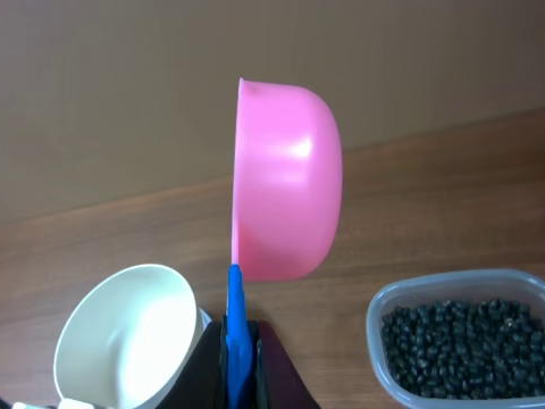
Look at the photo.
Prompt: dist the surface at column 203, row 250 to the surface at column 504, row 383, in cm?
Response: My estimate is 39.1 cm.

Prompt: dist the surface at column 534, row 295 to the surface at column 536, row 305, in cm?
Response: My estimate is 0.9 cm.

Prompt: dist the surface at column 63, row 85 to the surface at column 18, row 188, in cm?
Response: My estimate is 28.5 cm.

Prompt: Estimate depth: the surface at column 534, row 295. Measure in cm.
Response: Roughly 34.4 cm.

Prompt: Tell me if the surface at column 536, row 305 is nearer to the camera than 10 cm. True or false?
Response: false

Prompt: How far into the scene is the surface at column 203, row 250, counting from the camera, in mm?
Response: Looks like 560 mm.

